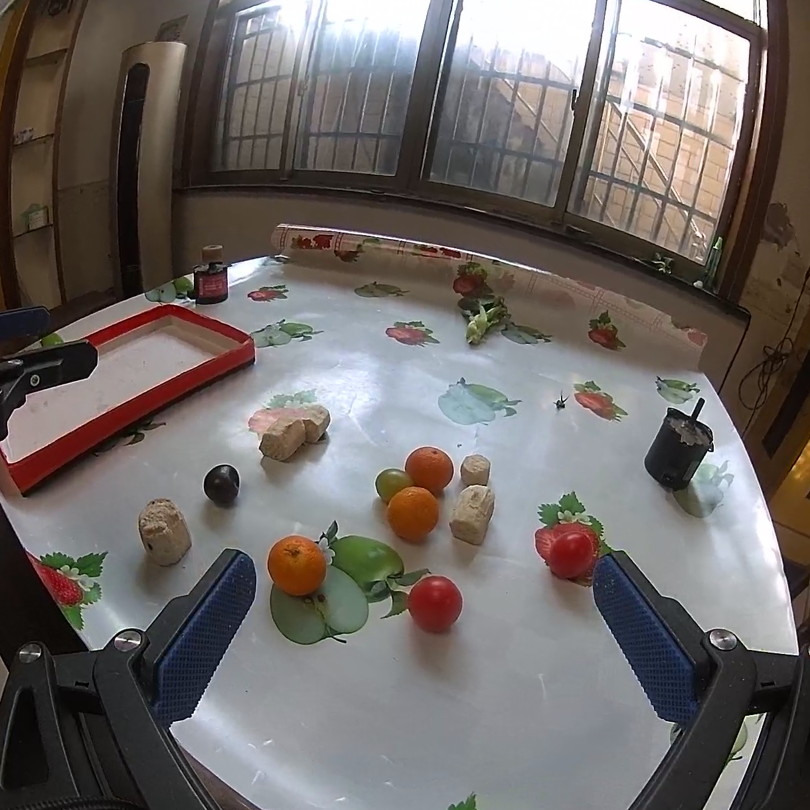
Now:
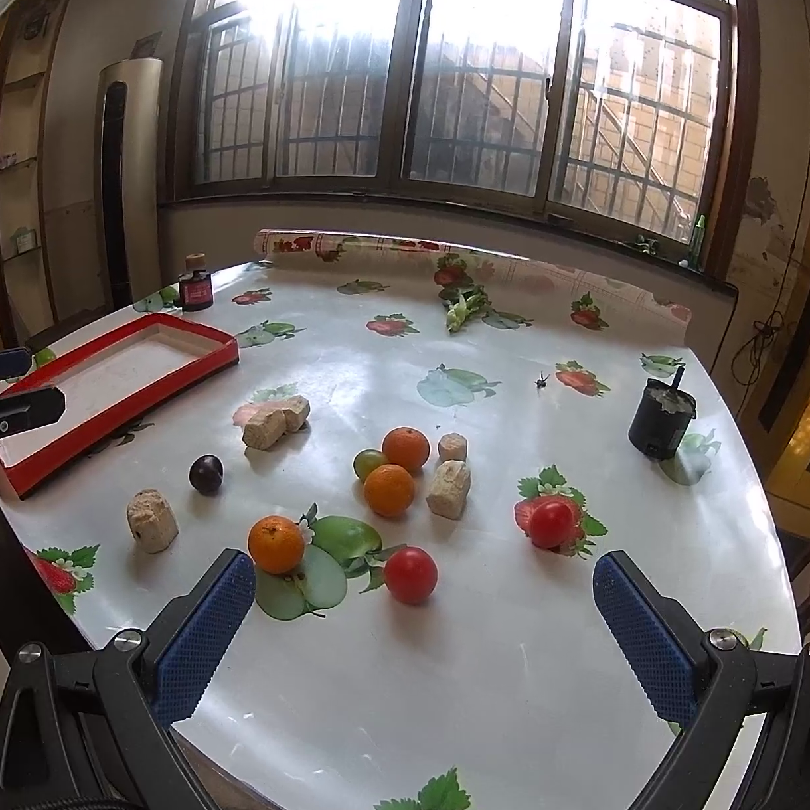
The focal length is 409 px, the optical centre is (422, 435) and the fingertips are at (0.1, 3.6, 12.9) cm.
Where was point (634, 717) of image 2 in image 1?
[644, 744]
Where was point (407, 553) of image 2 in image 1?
[433, 582]
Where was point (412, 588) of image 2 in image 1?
[438, 618]
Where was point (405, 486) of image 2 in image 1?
[430, 510]
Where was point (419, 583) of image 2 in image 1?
[445, 613]
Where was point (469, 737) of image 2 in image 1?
[489, 765]
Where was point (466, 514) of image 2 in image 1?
[487, 540]
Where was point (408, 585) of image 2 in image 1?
[434, 615]
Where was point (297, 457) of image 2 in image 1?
[315, 470]
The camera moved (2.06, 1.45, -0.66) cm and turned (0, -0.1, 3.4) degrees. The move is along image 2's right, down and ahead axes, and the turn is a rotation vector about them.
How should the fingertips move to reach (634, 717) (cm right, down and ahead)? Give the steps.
In image 1: (644, 744)
Lens distortion: too large to triangulate
Depth ≈ 16.6 cm
Right of the camera ≈ 11.9 cm
Down from the camera ≈ 15.8 cm
From the fingertips = (right, down, depth) - fingertips = (11.9, 15.8, 16.6) - (0.1, 3.6, 12.9) = (11.8, 12.2, 3.7) cm
Between the fingers? no
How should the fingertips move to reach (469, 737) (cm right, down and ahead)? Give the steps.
In image 1: (489, 765)
Lens distortion: too large to triangulate
Depth ≈ 16.2 cm
Right of the camera ≈ 2.3 cm
Down from the camera ≈ 15.0 cm
From the fingertips = (right, down, depth) - fingertips = (2.3, 15.0, 16.2) - (0.1, 3.6, 12.9) = (2.2, 11.4, 3.3) cm
Between the fingers? no
